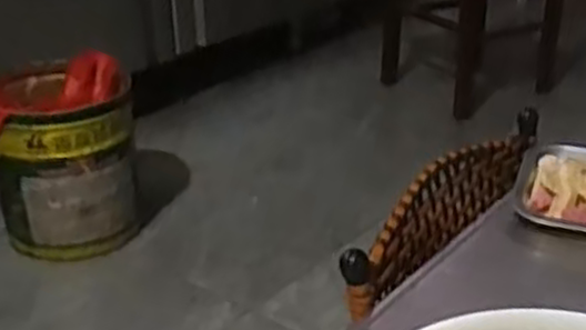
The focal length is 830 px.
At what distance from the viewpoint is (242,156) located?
219.8cm

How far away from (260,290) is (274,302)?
5.8cm

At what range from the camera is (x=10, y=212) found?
172.5cm

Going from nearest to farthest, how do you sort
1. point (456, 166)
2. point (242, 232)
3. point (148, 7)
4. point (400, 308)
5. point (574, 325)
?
point (574, 325) < point (400, 308) < point (456, 166) < point (242, 232) < point (148, 7)

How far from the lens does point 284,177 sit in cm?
209.3

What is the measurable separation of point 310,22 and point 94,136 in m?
1.215

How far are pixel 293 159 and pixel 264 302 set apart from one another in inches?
24.62

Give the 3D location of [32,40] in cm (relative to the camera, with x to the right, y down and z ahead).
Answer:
(-65.3, -31.1, 225.1)

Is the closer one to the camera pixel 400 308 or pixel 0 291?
pixel 400 308

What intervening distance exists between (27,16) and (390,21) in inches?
39.96

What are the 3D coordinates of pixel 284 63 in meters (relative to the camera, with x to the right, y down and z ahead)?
(-0.021, -0.318, 2.698)

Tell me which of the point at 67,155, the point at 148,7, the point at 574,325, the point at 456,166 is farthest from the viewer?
the point at 148,7

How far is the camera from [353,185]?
6.744ft

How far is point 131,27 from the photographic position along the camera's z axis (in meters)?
2.262

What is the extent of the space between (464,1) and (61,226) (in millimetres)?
1181

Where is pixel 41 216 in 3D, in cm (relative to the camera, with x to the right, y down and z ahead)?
(-48.1, 10.2, 168.5)

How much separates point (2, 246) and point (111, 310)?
1.177ft

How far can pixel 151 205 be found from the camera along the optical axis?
6.178 feet

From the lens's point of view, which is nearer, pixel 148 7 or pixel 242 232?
pixel 242 232

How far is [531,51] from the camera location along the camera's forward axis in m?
2.592

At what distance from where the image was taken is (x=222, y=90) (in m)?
2.570

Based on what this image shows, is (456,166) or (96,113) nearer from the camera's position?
(456,166)

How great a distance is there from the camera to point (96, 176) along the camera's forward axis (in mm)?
1682
